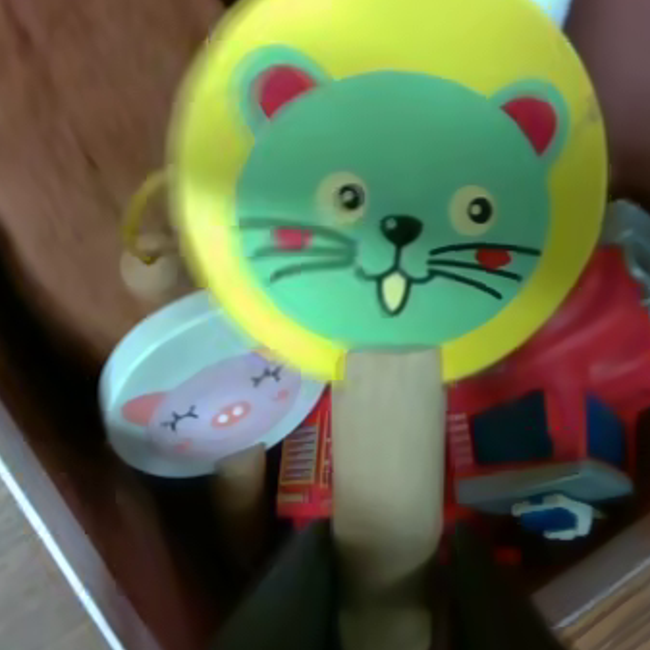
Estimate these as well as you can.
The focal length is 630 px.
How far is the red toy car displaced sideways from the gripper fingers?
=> 4.0 centimetres to the right.
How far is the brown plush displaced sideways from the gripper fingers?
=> 6.0 centimetres to the left.
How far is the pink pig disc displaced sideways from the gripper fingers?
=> 4.1 centimetres to the left.
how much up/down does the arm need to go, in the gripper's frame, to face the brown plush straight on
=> 5.4 centimetres up.
